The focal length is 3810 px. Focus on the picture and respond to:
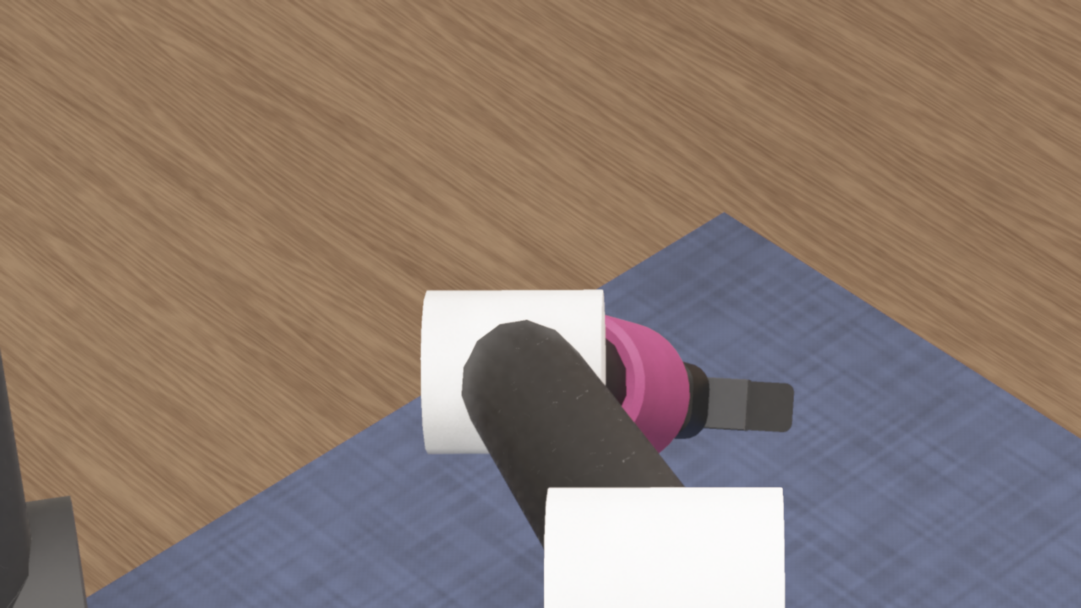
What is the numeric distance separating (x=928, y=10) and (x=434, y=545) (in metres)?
1.966

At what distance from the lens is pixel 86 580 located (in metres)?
3.029

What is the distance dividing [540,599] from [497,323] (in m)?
0.330

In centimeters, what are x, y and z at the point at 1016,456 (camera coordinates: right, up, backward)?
(21.7, -7.0, -173.9)

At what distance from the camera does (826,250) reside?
10.888 ft

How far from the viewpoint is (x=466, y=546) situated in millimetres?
1705

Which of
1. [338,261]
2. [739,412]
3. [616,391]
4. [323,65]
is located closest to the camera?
[616,391]

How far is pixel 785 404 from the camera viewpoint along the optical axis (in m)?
1.547

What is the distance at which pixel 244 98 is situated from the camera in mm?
3518

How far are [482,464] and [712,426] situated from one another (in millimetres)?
220

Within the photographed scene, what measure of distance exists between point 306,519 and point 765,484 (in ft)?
0.685

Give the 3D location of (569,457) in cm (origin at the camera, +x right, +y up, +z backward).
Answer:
(0.9, -4.6, -115.2)

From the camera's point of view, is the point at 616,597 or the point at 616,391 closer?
the point at 616,597

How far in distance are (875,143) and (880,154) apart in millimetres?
16

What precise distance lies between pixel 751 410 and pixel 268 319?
1.750 m

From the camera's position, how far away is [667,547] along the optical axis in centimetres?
103.0

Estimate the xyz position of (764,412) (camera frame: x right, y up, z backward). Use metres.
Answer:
(0.091, -0.044, -1.550)

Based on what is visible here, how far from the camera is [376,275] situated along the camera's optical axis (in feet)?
10.867

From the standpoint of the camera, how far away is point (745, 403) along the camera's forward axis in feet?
5.073

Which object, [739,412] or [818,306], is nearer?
[739,412]

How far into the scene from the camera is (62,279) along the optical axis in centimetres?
332.2

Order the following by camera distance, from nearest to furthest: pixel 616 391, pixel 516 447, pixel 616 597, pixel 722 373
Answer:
pixel 616 597, pixel 516 447, pixel 616 391, pixel 722 373
